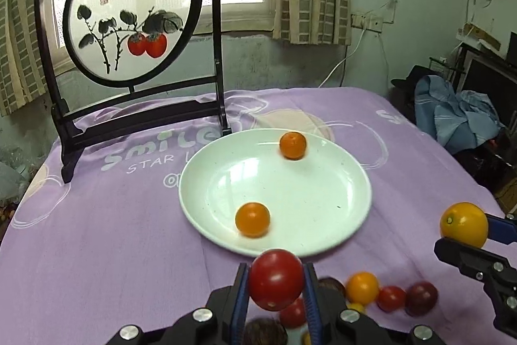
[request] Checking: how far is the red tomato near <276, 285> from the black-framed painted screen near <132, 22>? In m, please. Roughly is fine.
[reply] ~0.45 meters
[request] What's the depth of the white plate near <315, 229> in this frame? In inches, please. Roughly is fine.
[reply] I'd estimate 12 inches.
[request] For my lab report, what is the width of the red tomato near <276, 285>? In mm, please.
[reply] Best guess: 25 millimeters.
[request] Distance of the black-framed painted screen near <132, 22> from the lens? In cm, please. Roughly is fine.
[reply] Close to 27 centimeters.
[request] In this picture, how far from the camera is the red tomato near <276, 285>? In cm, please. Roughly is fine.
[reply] That's 10 centimeters.
